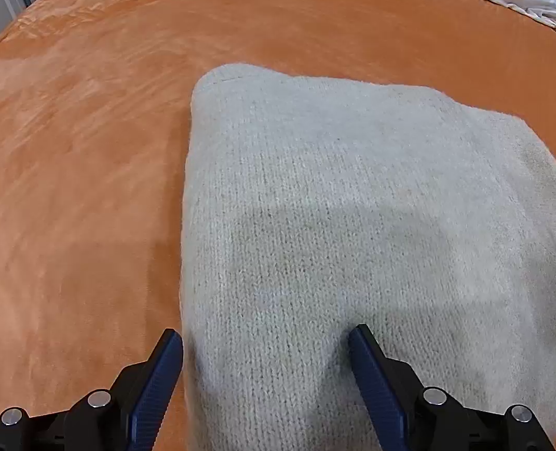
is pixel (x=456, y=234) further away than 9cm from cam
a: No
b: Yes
b
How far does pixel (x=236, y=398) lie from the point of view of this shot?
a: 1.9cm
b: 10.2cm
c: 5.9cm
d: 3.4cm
b
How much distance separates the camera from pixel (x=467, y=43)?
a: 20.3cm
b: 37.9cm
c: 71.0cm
b
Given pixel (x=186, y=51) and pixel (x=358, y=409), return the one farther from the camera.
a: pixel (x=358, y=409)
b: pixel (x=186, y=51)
b
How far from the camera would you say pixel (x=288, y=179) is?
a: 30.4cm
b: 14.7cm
b
